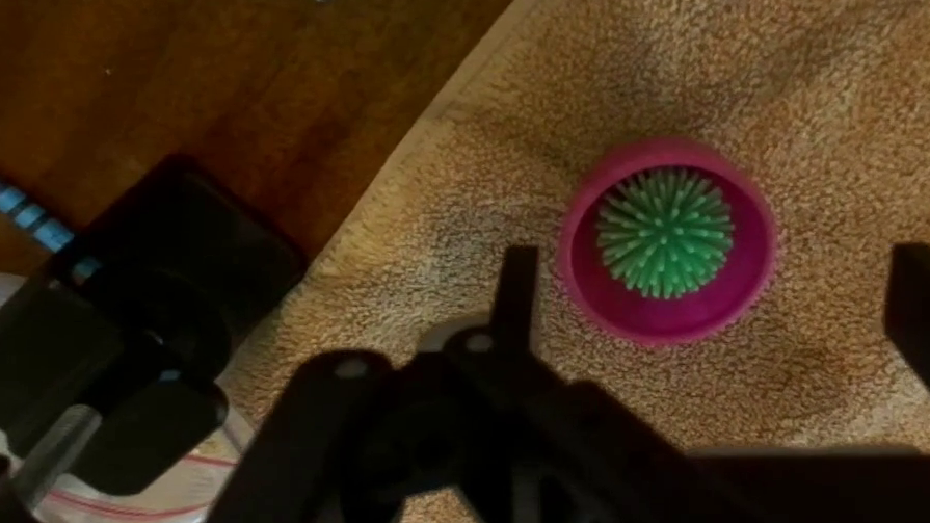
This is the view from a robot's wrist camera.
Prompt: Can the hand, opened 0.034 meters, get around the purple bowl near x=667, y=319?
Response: No

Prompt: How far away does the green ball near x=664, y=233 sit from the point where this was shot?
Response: About 20.4 centimeters

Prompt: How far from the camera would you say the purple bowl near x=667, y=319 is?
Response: About 21.7 centimeters

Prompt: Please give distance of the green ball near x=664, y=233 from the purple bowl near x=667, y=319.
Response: About 2.9 centimeters

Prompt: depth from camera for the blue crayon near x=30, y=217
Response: About 23.2 centimeters

